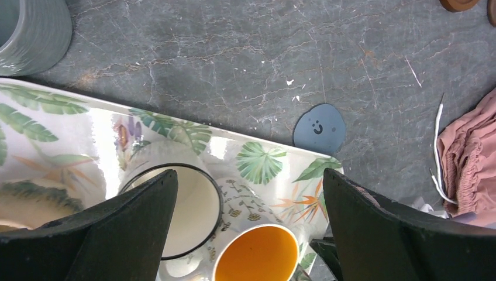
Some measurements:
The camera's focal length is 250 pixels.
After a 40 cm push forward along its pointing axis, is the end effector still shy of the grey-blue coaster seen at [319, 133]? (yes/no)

No.

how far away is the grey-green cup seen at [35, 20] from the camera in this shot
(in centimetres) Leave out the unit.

17.1

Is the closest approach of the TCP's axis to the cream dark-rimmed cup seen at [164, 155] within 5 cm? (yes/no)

No.

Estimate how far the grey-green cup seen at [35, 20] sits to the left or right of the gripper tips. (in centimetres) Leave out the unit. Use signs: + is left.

14.5

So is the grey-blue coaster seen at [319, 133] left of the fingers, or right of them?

right

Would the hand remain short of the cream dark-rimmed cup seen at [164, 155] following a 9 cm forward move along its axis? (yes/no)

No.

